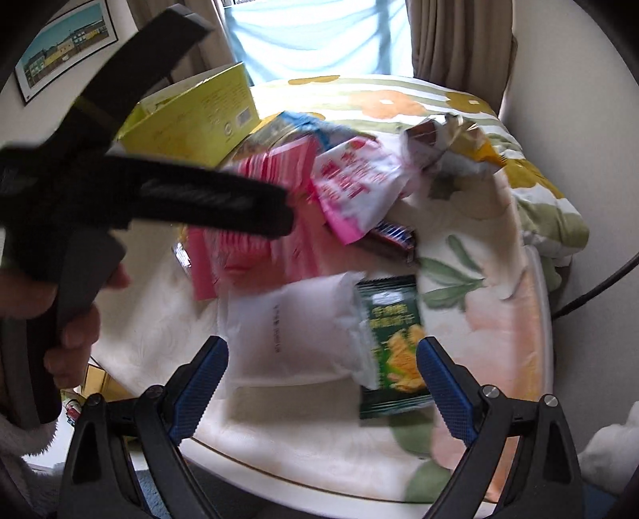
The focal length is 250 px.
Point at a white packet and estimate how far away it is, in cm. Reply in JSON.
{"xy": [287, 331], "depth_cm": 14.1}
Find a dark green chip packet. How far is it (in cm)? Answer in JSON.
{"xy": [395, 347], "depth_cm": 14.8}
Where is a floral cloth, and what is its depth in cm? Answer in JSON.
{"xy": [491, 319], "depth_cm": 15.3}
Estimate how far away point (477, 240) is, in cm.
19.0
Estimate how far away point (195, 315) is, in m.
0.188
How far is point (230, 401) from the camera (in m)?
0.149
